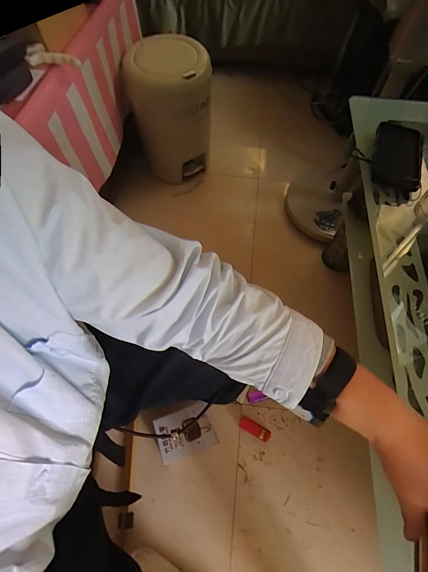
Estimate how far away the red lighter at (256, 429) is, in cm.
72.4
